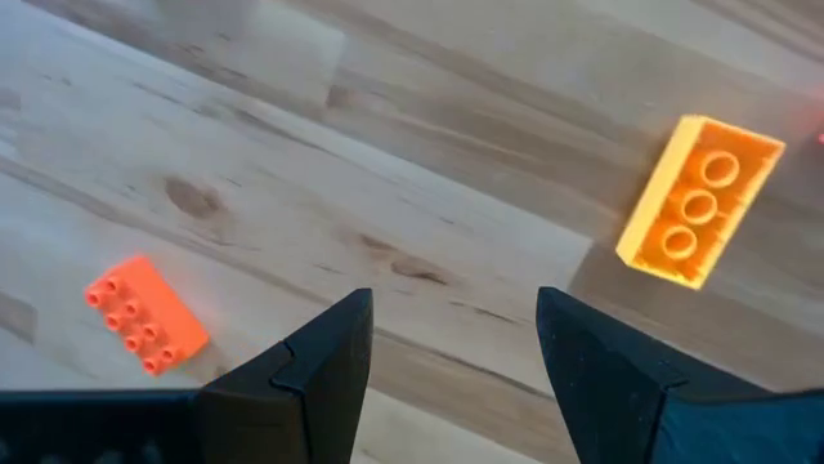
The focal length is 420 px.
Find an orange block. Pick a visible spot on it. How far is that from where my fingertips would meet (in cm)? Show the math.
Where the fingertips would meet: pixel (460, 305), depth ≈ 10.9 cm
Orange block: pixel (133, 297), depth ≈ 23.1 cm
Ahead = object depth − fingertip depth = 23.1 − 10.9 = 12.2 cm
Right of the fingertips ≈ -17.1 cm
Down from the fingertips ≈ 1.7 cm
Total distance = √(ahead² + right² + down²) = √(12.2² + (-17.1)² + 1.7²) = 21.1 cm
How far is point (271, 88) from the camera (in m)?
0.20
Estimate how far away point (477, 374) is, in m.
0.23
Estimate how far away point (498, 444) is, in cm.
24.1
